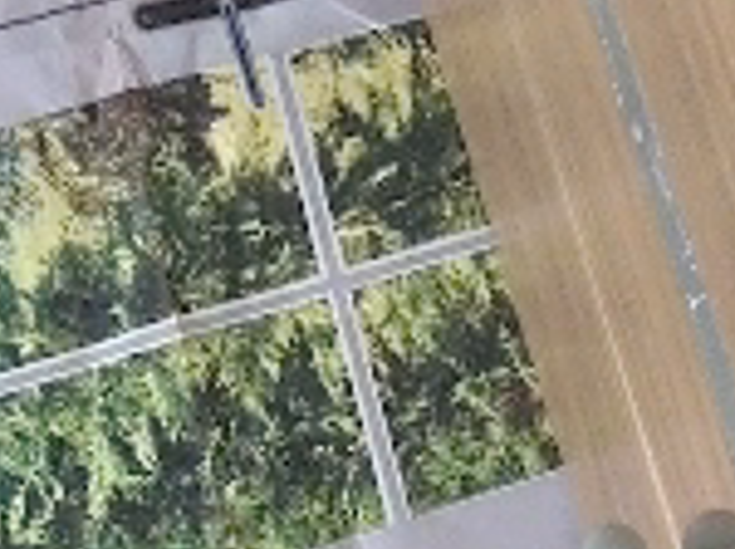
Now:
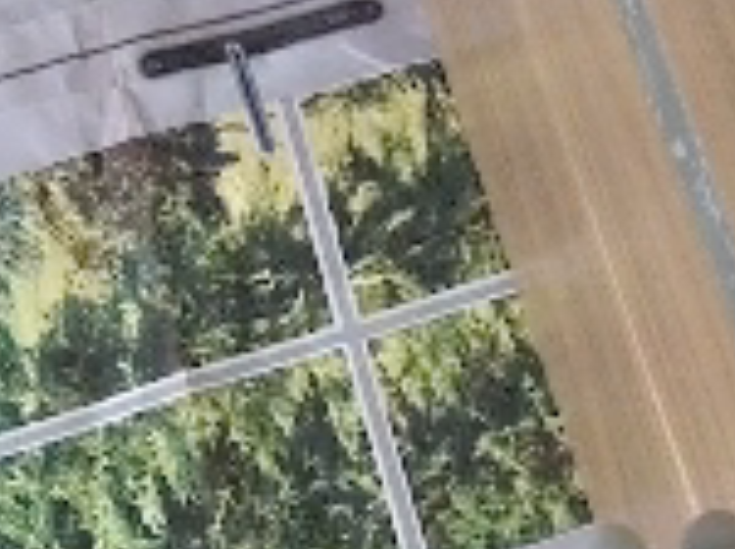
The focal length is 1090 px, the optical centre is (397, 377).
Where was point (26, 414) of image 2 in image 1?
[24, 354]
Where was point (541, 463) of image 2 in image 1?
[514, 409]
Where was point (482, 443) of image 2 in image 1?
[459, 390]
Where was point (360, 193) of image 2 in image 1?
[346, 148]
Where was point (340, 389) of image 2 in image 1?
[325, 336]
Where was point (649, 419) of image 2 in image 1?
[611, 374]
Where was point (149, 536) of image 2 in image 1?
[141, 472]
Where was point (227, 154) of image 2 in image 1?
[218, 107]
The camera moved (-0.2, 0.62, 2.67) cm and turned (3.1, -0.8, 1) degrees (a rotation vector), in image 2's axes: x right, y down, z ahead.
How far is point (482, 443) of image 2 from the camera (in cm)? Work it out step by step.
In image 1: (459, 390)
Lens distortion: small
With the camera's turn undone = (459, 390) rotated by (-3.1, 0.8, -1) degrees = (475, 448)
Disparity in x = 475 - 482 = -7 px, too small to triangulate
Depth by eye ~ 52.1 cm
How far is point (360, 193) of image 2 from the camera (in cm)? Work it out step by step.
In image 1: (346, 148)
Lens distortion: small, but non-square pixels can throw off triangulation
Depth by eye ~ 53.8 cm
